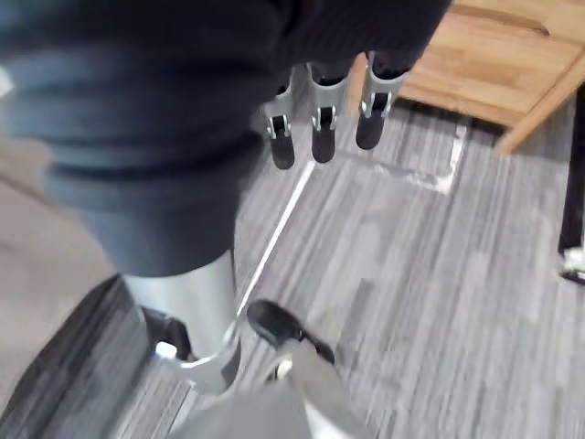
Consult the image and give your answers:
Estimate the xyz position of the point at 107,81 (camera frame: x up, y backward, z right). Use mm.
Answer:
(21, -41, -24)

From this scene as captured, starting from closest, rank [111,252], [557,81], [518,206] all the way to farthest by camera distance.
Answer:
1. [111,252]
2. [557,81]
3. [518,206]

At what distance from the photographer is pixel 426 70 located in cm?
58.1

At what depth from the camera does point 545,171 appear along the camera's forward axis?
2.295 feet

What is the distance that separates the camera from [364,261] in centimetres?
65.5

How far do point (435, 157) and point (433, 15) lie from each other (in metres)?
0.765

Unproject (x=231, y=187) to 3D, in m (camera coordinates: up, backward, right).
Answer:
(0.010, -0.061, -0.010)

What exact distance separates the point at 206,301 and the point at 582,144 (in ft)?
3.301

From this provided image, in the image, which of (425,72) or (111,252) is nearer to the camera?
(111,252)

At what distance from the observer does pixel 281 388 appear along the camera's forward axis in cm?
27.5

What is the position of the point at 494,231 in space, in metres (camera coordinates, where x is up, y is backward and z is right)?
(0.004, -0.657, 0.488)

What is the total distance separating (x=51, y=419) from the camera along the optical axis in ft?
1.722

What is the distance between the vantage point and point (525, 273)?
0.620m

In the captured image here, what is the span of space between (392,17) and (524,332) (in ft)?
2.455

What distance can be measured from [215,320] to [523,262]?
0.778 metres

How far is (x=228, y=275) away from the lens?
7.5cm

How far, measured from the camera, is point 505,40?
46.4cm

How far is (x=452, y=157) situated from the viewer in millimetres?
730

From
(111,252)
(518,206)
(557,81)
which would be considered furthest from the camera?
(518,206)

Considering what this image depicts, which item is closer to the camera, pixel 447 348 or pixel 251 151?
pixel 251 151

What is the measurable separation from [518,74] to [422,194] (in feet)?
0.917
